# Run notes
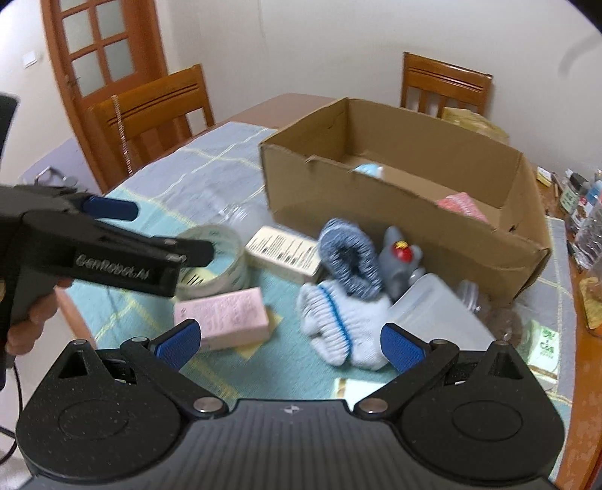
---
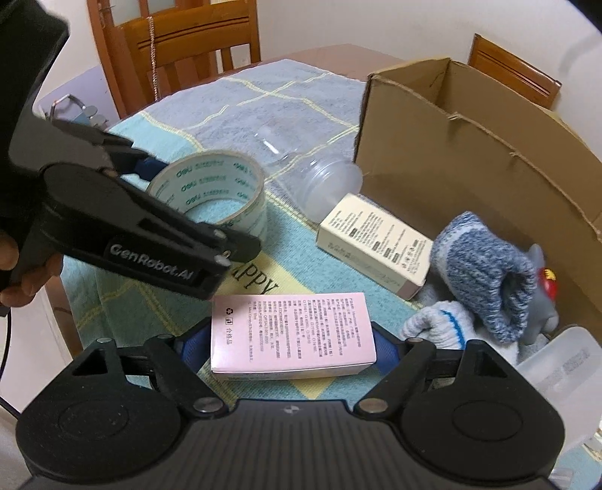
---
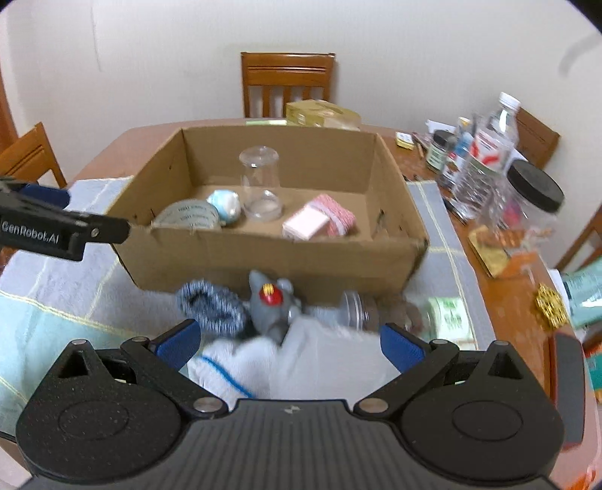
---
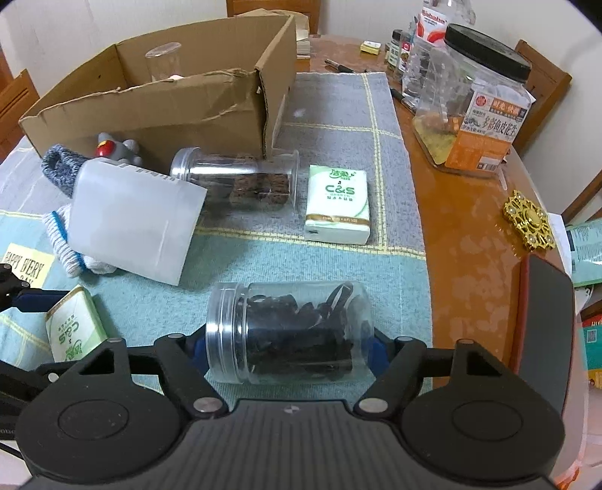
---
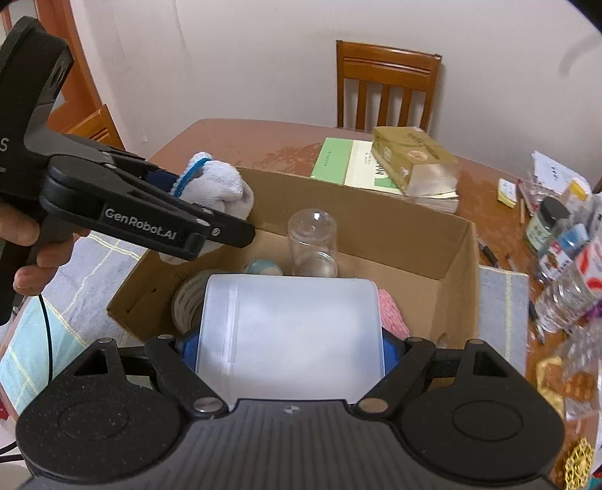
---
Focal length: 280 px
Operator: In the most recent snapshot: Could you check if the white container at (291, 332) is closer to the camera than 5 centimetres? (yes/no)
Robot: No
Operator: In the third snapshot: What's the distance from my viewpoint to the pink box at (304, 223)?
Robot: The z-distance from the camera to the pink box at (304, 223) is 25.1 centimetres.
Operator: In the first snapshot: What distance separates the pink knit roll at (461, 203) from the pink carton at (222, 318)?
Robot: The straight-line distance between the pink knit roll at (461, 203) and the pink carton at (222, 318) is 29.9 centimetres.
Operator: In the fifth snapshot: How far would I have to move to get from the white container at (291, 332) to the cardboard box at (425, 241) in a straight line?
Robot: Straight-line distance, the white container at (291, 332) to the cardboard box at (425, 241): 22.3 centimetres.
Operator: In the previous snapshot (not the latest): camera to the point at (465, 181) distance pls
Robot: Seen from the camera, the point at (465, 181) lies at a depth of 24.4 centimetres.
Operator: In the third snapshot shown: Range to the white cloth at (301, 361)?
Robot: Along the camera's viewing axis, the white cloth at (301, 361) is 17.2 centimetres out.
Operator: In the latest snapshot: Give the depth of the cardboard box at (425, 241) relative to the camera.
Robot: The distance between the lens and the cardboard box at (425, 241) is 27.4 centimetres.
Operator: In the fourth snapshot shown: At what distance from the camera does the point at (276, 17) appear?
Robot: The distance between the lens and the point at (276, 17) is 25.1 centimetres.
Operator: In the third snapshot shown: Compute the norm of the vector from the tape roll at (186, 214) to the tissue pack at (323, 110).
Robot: The tape roll at (186, 214) and the tissue pack at (323, 110) are 32.2 centimetres apart.
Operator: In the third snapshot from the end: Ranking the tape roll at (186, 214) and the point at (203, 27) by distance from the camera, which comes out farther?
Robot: Between the tape roll at (186, 214) and the point at (203, 27), the greater distance from the camera belongs to the point at (203, 27).
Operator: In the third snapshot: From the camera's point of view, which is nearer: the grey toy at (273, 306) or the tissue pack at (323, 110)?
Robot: Depth-wise, of the grey toy at (273, 306) and the tissue pack at (323, 110), the nearer is the grey toy.
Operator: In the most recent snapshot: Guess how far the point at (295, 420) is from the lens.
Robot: Relative to the camera, the point at (295, 420) sits at a depth of 5.2 centimetres.
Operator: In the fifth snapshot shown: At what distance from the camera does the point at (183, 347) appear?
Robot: The depth at the point at (183, 347) is 10.1 centimetres.
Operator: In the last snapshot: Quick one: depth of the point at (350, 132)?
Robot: The z-distance from the camera to the point at (350, 132) is 55.7 centimetres.
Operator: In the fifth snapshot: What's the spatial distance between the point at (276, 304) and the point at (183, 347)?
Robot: As the crow flies, the point at (276, 304) to the point at (183, 347) is 4.2 centimetres.
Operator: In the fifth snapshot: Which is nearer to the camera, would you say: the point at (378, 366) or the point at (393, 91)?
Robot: Comparing the point at (378, 366) and the point at (393, 91), the smaller distance from the camera belongs to the point at (378, 366).
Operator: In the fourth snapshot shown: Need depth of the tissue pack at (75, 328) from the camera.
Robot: The photo places the tissue pack at (75, 328) at a depth of 14.4 centimetres.
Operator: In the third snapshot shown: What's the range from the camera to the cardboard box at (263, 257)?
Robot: The depth of the cardboard box at (263, 257) is 21.9 centimetres.
